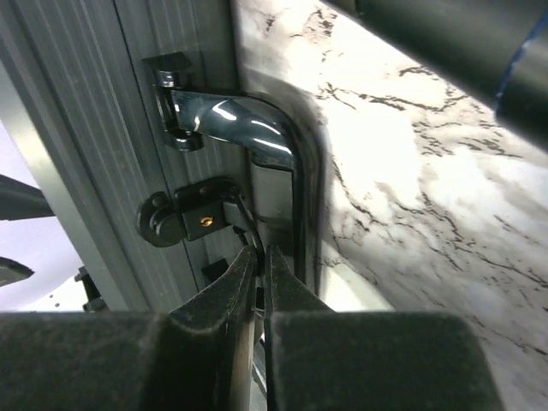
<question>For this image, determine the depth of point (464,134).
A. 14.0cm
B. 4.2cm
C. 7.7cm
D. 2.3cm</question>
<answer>C</answer>
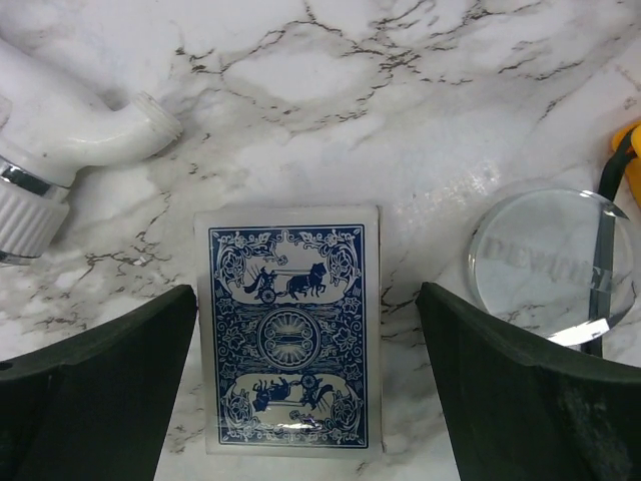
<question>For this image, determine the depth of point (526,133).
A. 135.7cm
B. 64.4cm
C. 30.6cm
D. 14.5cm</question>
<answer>D</answer>
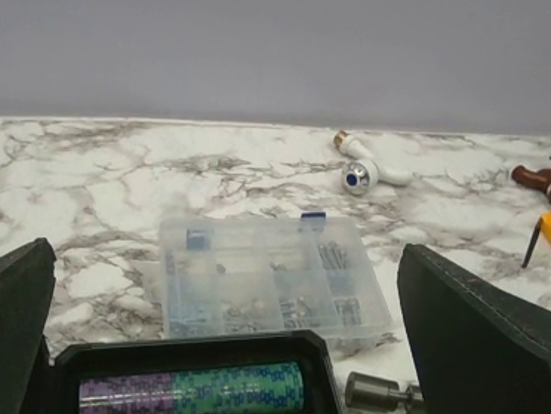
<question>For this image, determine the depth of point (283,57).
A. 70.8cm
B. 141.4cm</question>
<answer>A</answer>
